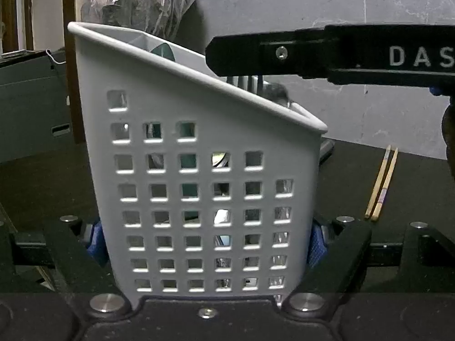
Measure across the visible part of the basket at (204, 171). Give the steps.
Actual span ≈ 6.7 cm
Opposite edges: (90, 165), (318, 154)
Span in pixels = √((318 − 90)² + (165 − 154)²) = 228 px
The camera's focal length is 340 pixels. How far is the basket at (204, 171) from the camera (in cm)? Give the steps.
Distance from the camera = focal length × actual span / span in pixels = 340 × 6.7 / 228 = 10.0 cm
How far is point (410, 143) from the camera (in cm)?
46.2
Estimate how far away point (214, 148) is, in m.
0.094
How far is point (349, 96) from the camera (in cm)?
52.5
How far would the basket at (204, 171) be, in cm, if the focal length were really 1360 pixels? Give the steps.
Distance from the camera = focal length × actual span / span in pixels = 1360 × 6.7 / 228 = 40.0 cm
